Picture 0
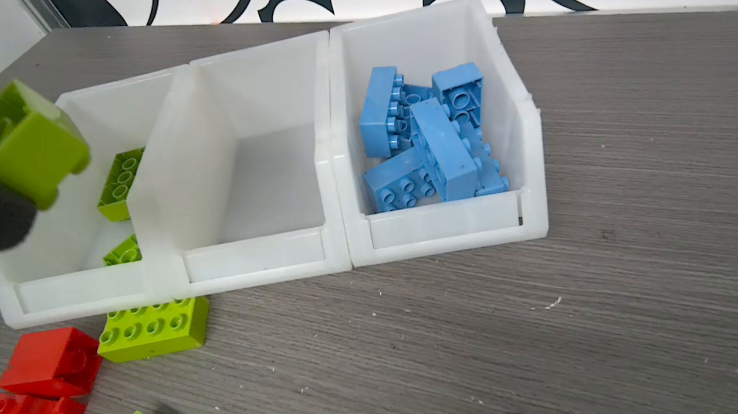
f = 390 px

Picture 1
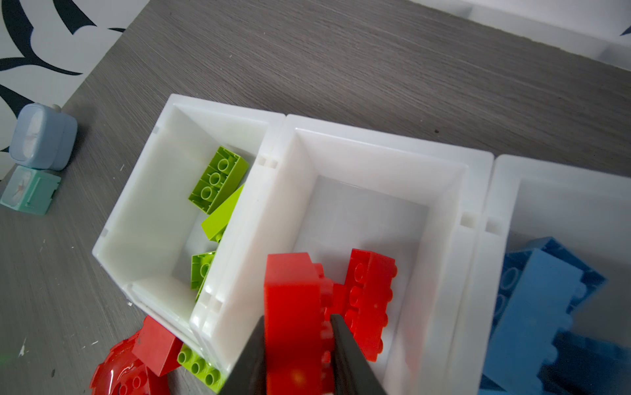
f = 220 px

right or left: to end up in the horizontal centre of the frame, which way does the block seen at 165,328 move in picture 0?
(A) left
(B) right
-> B
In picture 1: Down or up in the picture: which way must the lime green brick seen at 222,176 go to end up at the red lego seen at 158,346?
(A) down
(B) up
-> A
